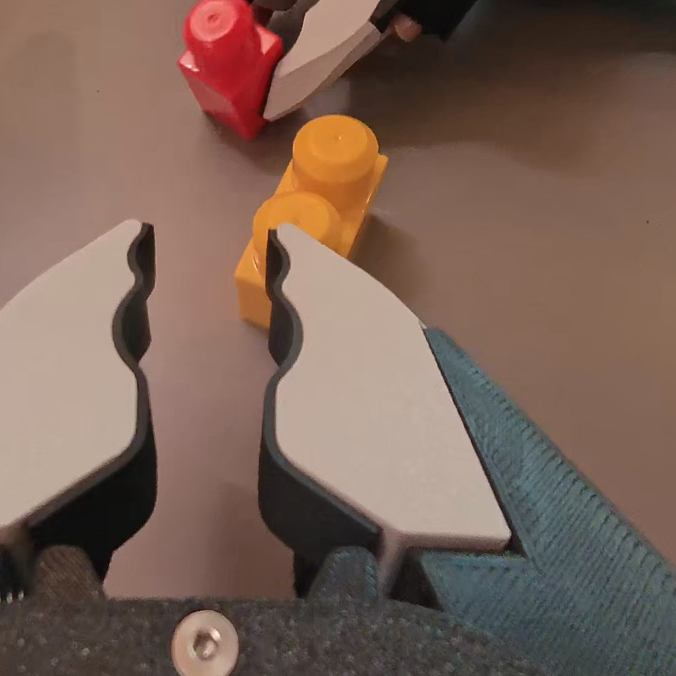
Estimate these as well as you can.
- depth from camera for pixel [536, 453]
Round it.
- I'd estimate 3 in.
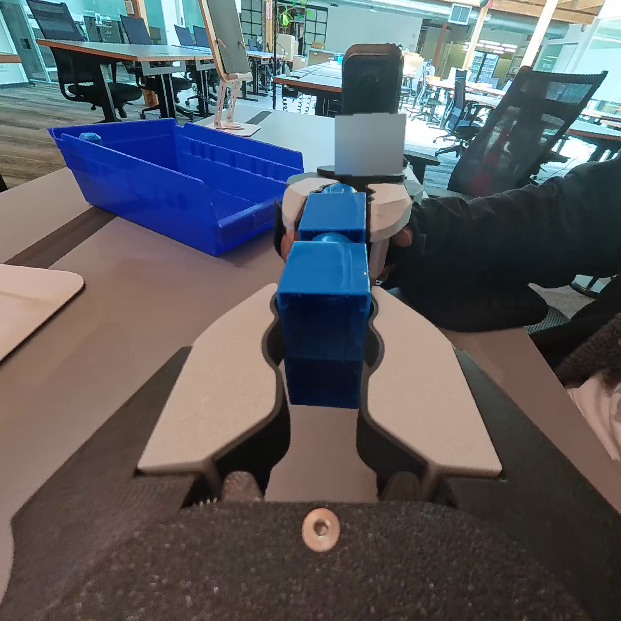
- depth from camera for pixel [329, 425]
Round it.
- I'd estimate 10 in.
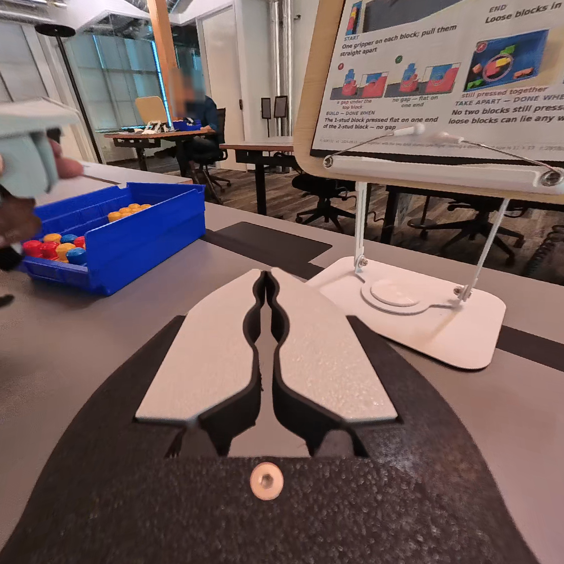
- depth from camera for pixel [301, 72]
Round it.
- I'd estimate 183 in.
